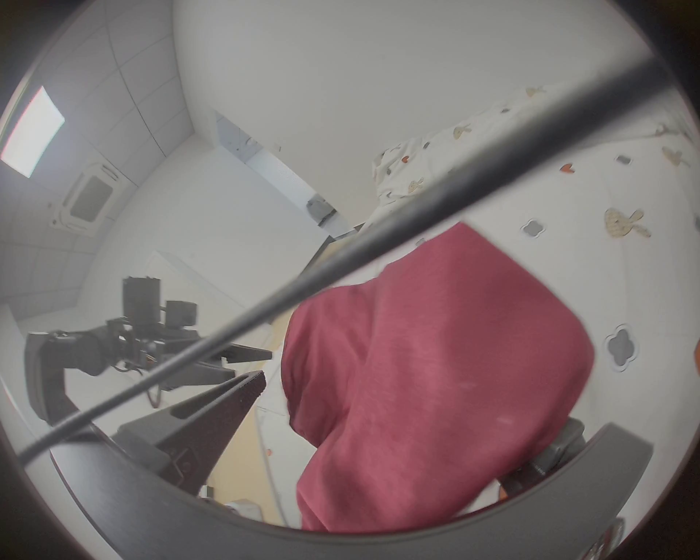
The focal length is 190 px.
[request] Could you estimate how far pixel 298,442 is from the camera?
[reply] That's 0.27 metres.
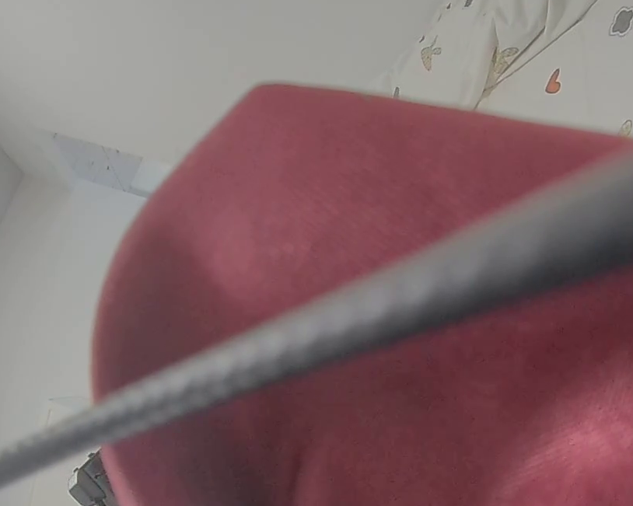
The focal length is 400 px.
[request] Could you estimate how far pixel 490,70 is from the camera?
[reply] That's 0.65 metres.
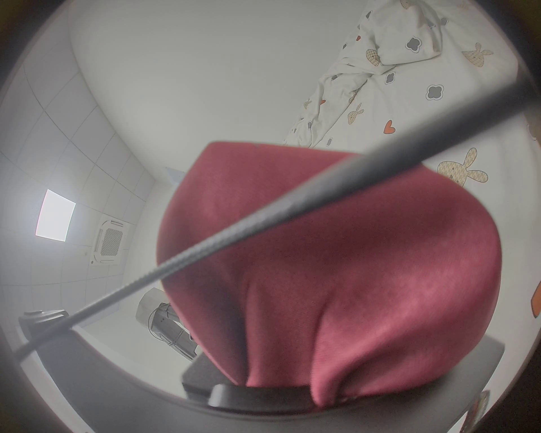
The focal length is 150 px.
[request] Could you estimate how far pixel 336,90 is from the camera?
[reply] That's 0.44 metres.
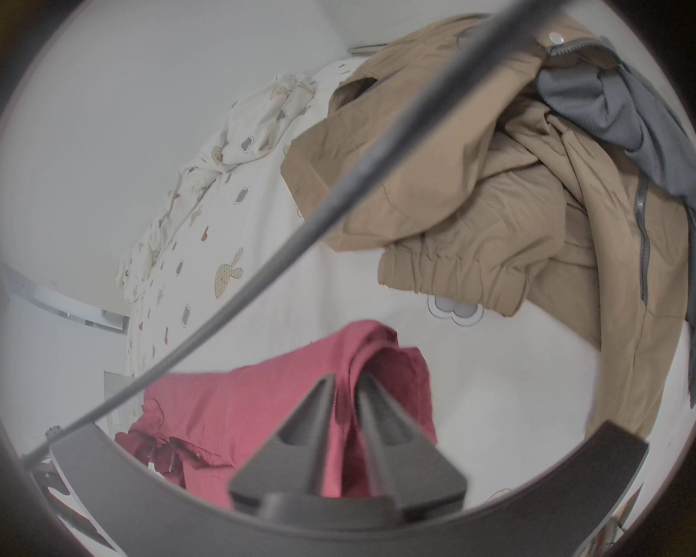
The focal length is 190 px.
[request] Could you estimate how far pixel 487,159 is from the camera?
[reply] That's 0.10 metres.
